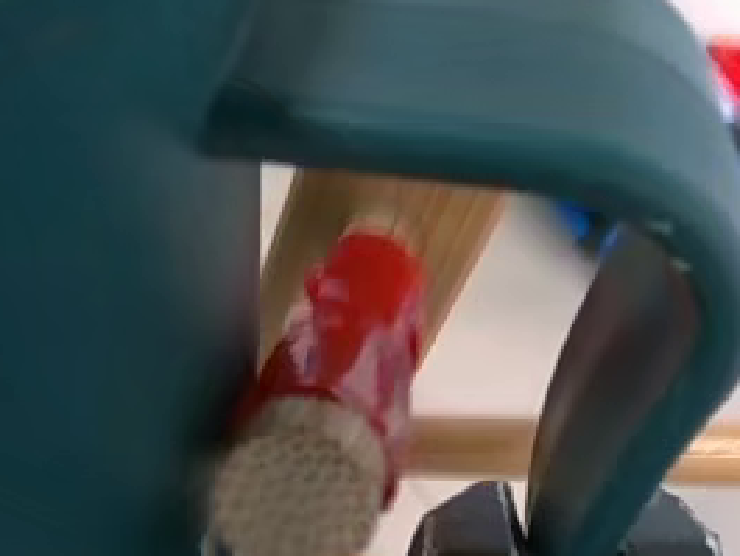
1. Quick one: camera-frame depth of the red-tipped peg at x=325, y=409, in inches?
3
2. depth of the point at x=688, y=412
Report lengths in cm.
6
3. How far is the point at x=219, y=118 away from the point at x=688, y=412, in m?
0.03
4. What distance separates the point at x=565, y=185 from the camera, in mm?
57
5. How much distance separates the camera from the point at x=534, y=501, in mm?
80
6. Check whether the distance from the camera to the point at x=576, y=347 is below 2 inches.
no
